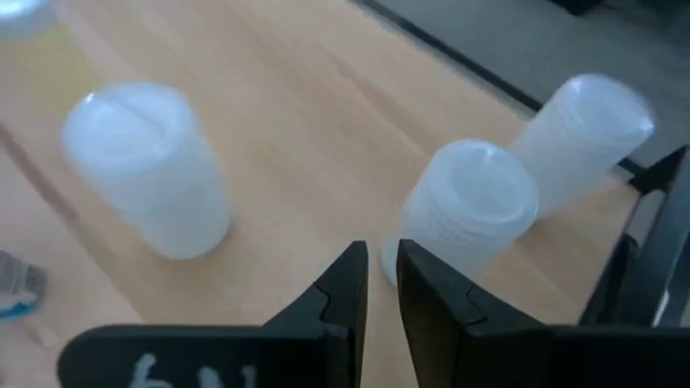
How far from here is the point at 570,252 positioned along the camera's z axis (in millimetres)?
155

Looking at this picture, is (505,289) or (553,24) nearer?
(505,289)

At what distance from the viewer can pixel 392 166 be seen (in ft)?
0.549

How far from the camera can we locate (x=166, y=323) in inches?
4.97

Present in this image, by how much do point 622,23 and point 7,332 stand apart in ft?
8.939

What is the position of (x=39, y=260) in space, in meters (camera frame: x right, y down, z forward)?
(-0.239, 0.049, 0.267)

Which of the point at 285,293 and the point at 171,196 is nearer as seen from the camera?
the point at 171,196

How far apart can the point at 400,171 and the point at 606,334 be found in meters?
0.134

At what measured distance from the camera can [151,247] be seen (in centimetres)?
13.5

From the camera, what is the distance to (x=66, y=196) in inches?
5.57

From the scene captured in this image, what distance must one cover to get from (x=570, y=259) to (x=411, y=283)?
0.350ft

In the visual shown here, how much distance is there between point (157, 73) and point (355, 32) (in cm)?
11.5

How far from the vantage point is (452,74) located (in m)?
0.206

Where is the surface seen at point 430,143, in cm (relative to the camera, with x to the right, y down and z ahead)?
(4.1, -2.7, 17.7)

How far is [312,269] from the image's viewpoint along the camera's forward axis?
13.8 cm

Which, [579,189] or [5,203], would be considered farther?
[5,203]

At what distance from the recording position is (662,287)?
123 mm
